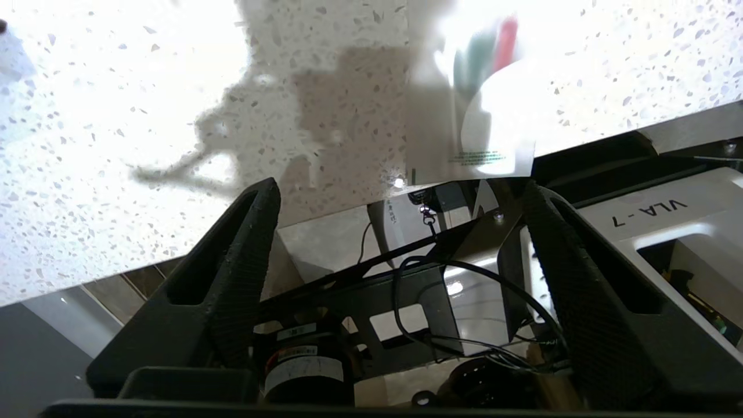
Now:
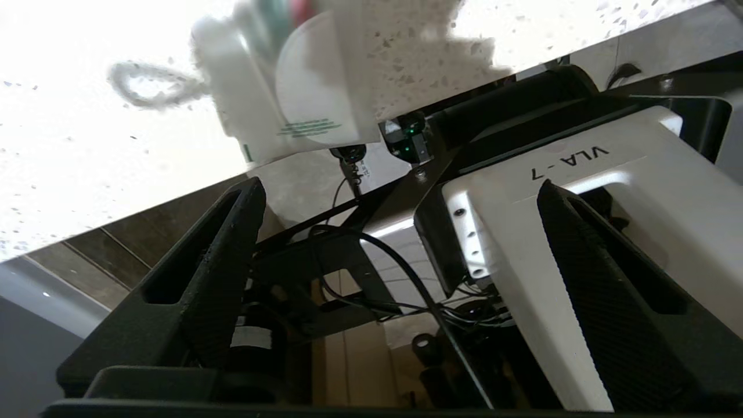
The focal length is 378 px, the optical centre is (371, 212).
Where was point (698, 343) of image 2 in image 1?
on the gripper
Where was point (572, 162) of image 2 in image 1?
[652, 213]
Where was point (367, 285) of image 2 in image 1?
[436, 322]
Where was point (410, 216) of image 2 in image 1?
[493, 254]
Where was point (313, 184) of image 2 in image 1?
[332, 228]
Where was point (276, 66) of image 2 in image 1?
[469, 102]
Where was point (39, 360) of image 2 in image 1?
[54, 389]
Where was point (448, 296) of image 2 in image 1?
[510, 340]
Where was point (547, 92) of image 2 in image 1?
[609, 150]
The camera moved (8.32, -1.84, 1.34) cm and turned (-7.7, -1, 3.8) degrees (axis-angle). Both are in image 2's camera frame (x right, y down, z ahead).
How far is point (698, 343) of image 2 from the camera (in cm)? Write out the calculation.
In image 1: it moves with the camera, so can't triangulate
Depth by eye ≈ 7.3 cm
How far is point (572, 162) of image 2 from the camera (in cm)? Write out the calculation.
In image 1: (652, 213)
Lens distortion: small
With the camera's turn undone = (652, 213) rotated by (7.7, 1, -3.8) degrees = (664, 142)
Parallax in x = 664 − 572 = 92 px
Pixels from centre = 664 − 371 = 293 px
Depth = (focal length × move right − pixels from centre × move ahead) ÷ parallax = (378 × 8.32 − 293 × 1.34) ÷ 92 = (3144.96 − 392.62) ÷ 92 = 2752.34 ÷ 92 = 29.9 cm
